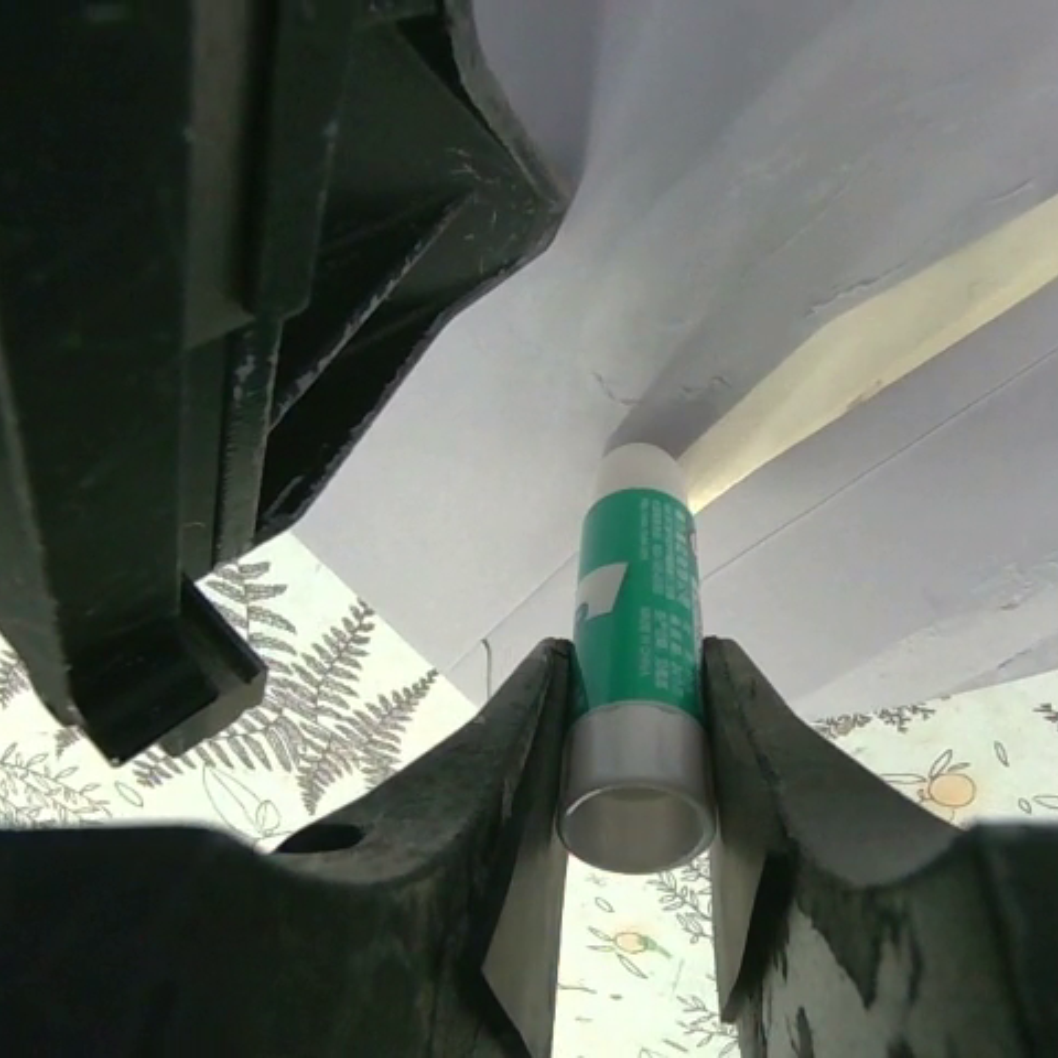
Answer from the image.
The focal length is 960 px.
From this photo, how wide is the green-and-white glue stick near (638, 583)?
Roughly 1.7 centimetres.
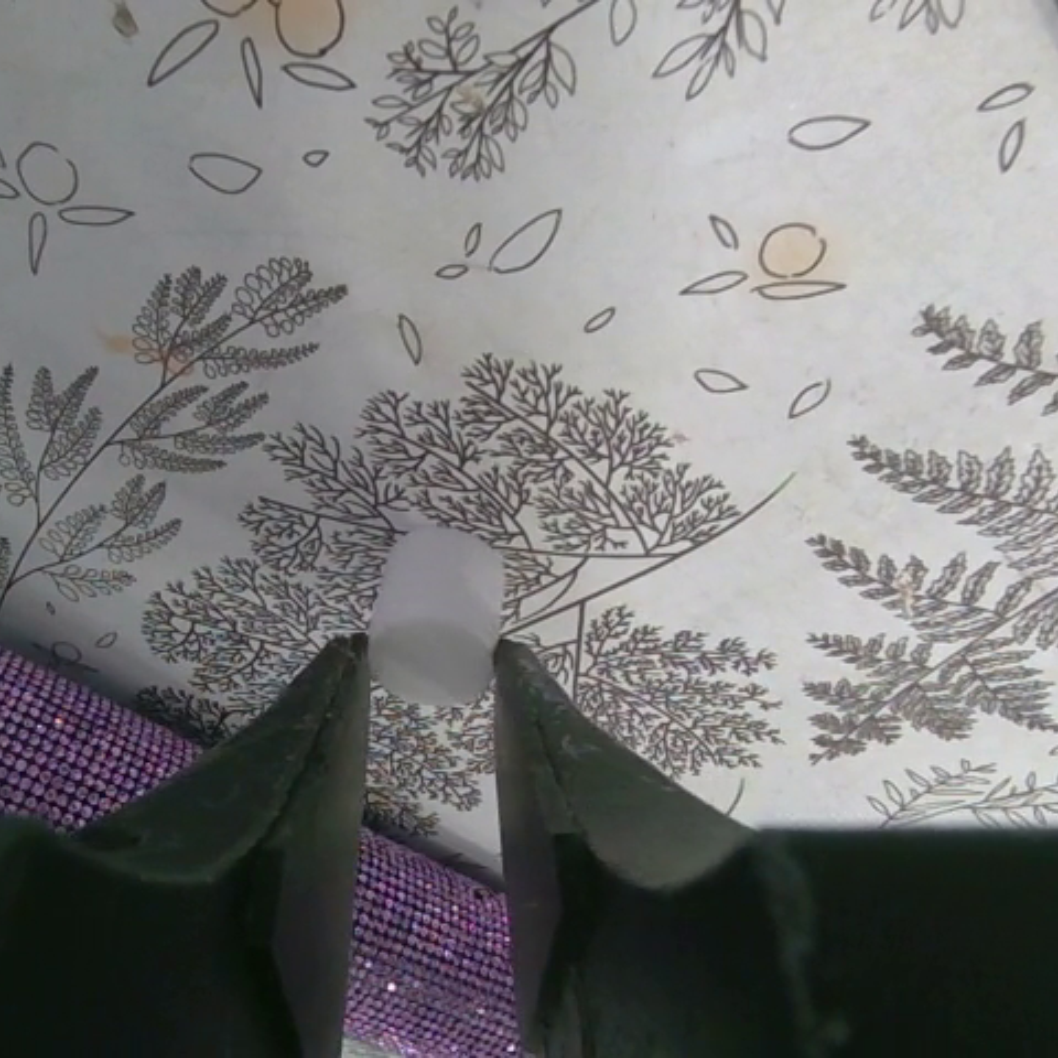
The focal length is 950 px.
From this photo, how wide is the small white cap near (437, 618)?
Roughly 1.9 centimetres.
